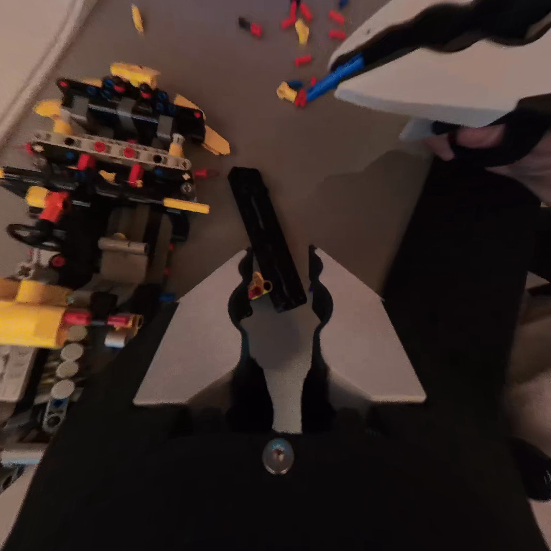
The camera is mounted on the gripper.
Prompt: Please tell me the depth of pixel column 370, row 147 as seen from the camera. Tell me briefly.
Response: Seen from the camera, pixel column 370, row 147 lies at a depth of 21.8 cm.

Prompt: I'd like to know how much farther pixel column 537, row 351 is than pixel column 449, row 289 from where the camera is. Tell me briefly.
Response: The front-to-back separation from pixel column 449, row 289 back to pixel column 537, row 351 is 3.3 cm.

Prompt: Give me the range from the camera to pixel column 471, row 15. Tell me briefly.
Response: Relative to the camera, pixel column 471, row 15 sits at a depth of 9.4 cm.

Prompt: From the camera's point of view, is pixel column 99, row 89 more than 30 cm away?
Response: no

